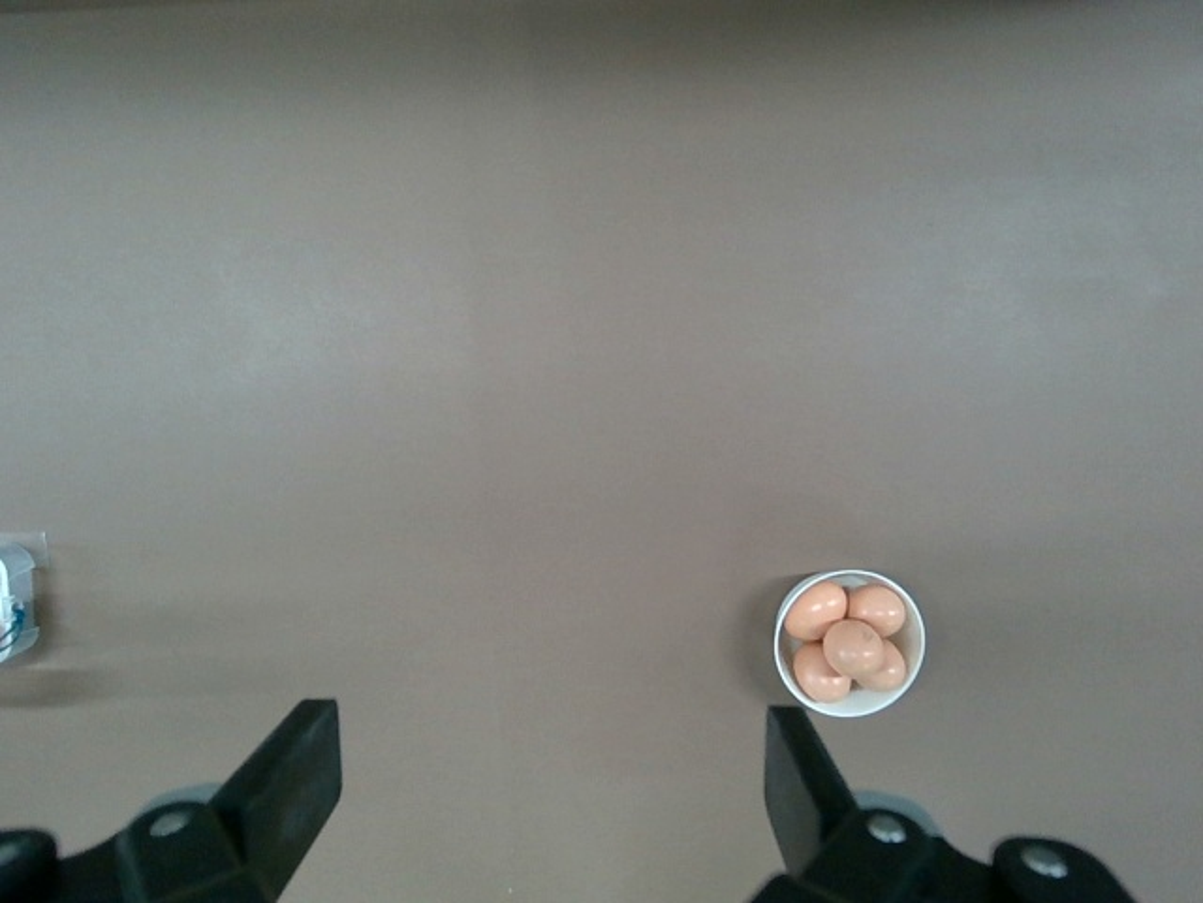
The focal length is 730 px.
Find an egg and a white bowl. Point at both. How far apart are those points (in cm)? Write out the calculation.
Egg: at (820, 606), depth ≈ 56.9 cm
White bowl: at (861, 700), depth ≈ 57.7 cm
Gap in the image plane ≈ 8.5 cm
Depth gap = 57.7 − 56.9 = 0.8 cm
Straight-line distance = √(gap in the image plane² + depth gap²) = √(8.5² + 0.8²) = 8.5 cm
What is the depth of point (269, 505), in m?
0.611
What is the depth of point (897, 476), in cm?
60.4
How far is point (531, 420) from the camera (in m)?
0.603
